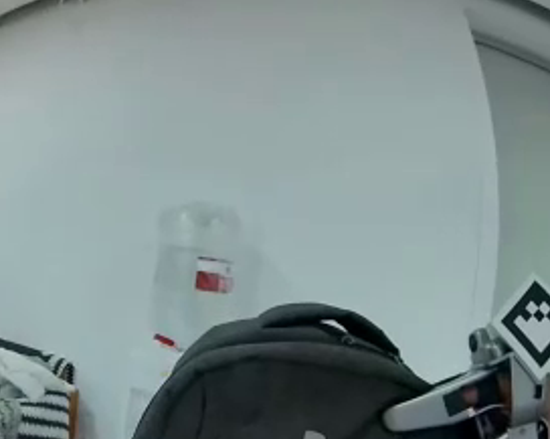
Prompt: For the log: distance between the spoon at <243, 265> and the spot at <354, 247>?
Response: no spoon visible

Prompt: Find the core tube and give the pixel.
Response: not visible

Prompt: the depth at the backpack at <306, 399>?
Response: 25.0 cm

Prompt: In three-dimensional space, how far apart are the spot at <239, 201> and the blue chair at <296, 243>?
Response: not visible

